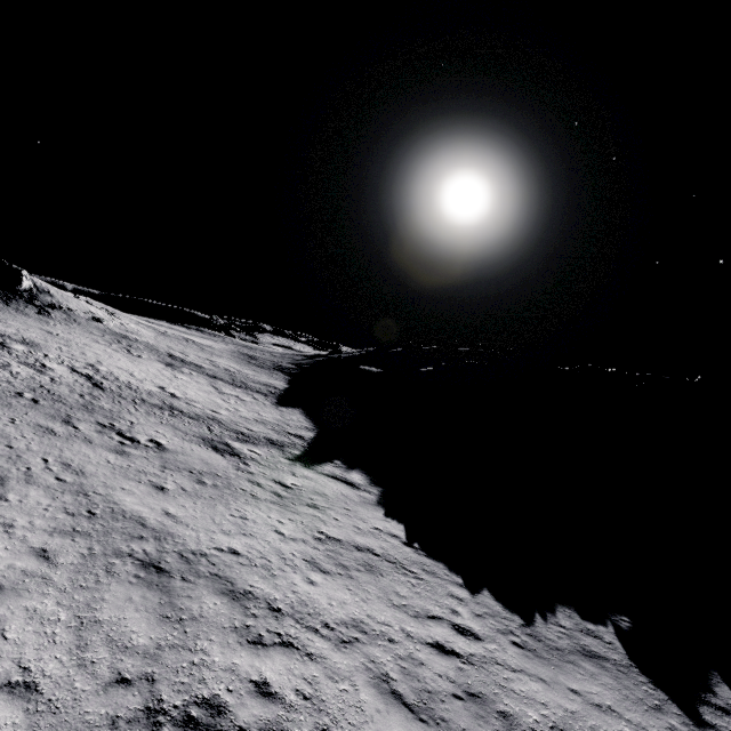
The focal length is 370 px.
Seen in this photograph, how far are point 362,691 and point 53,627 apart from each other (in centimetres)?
573

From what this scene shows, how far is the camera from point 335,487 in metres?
16.9

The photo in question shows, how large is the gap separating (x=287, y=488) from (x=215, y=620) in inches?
311

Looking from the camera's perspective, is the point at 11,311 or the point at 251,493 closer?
the point at 251,493

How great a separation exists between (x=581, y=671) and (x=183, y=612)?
9.24 metres

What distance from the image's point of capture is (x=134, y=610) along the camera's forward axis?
734 centimetres

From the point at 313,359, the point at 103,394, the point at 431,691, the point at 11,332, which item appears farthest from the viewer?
the point at 313,359

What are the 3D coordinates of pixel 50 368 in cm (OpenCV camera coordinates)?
(-1804, 16, 2095)

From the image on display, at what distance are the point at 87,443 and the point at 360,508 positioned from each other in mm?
10813

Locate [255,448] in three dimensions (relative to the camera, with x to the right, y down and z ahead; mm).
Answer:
(-5857, 4400, 19422)

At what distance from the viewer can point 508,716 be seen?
7066 millimetres

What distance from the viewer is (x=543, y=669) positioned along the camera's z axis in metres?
8.47

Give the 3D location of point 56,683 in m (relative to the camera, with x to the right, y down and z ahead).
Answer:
(-4.79, 4.94, 5.67)

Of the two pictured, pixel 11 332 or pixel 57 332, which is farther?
pixel 57 332

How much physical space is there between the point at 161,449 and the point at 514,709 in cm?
1460

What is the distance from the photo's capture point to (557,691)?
7926mm

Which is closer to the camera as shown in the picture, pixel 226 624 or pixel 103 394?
pixel 226 624

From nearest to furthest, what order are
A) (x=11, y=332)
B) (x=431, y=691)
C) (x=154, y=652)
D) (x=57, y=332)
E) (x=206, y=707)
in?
(x=206, y=707) → (x=154, y=652) → (x=431, y=691) → (x=11, y=332) → (x=57, y=332)

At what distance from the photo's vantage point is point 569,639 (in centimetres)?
975

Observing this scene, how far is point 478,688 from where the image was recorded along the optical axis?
7.57 m

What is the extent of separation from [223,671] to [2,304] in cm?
4138

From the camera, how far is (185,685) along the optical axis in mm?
6145

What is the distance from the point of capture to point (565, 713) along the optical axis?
7.41 metres
